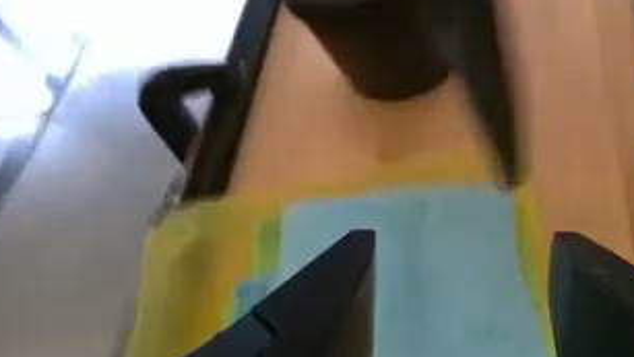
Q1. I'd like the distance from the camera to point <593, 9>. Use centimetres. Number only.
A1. 42.7

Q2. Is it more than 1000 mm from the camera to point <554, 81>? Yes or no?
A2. No

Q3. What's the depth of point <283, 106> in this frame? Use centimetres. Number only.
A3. 47.5

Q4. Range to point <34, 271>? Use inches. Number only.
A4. 70.4

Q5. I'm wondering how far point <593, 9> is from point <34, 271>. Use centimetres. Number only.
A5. 166.1

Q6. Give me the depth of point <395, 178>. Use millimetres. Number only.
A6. 401

